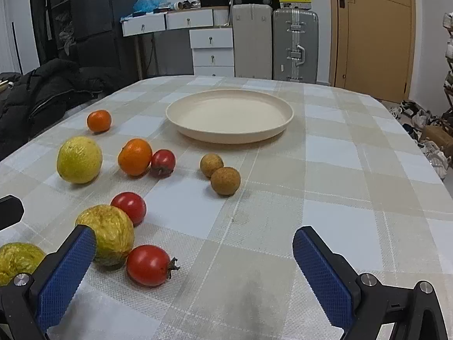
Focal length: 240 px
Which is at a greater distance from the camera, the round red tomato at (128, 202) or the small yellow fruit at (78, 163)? the small yellow fruit
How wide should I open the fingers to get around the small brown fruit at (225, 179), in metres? 0.029 m
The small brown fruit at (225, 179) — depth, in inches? 9.0 in
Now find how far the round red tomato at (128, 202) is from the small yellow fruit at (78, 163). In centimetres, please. 9.0 cm
